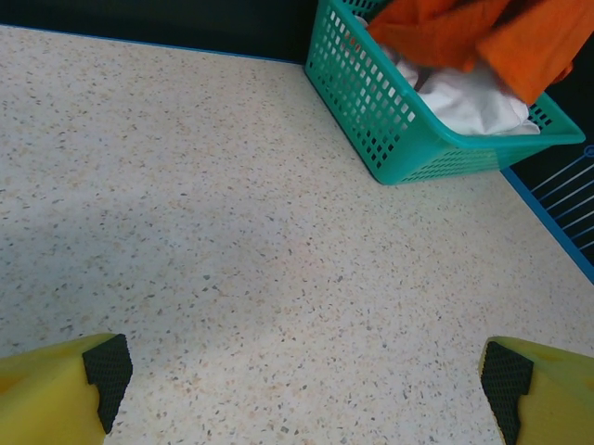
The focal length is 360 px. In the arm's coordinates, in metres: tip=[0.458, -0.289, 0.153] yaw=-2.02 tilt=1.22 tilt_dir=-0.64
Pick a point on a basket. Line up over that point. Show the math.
Basket: pixel (399, 139)
Where the gripper would land: (185, 437)
Gap right in the image ≈ 0.135 m
Gap up in the image ≈ 0.248 m
Image right, in the arm's axes = (cos(yaw), sin(yaw)) = (cos(-2.02), sin(-2.02)) = (-0.434, -0.901)
Image up, in the arm's axes = (-sin(yaw), cos(yaw)) = (0.901, -0.434)
Move = gap right × image right + gap up × image up = 0.135 × (-0.434, -0.901) + 0.248 × (0.901, -0.434) = (0.165, -0.229) m
Target = tip + move = (0.458, -0.289) + (0.165, -0.229) = (0.623, -0.518) m
Distance to move = √(0.165² + (-0.229)²) = 0.282 m
Lined up before moving (within 0.02 m)? 0.282 ≥ 0.02, so no
